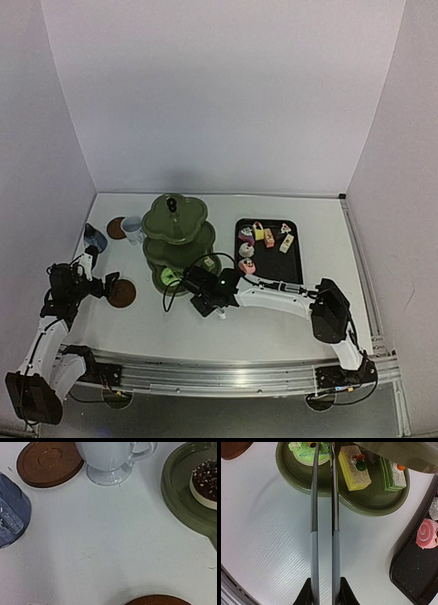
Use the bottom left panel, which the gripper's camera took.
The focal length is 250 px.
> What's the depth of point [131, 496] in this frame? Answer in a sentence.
The camera is separated from point [131, 496] by 0.328 meters.
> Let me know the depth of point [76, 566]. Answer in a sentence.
Point [76, 566] appears at a camera distance of 0.287 meters.
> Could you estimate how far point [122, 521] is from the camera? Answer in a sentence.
The depth of point [122, 521] is 0.310 meters.
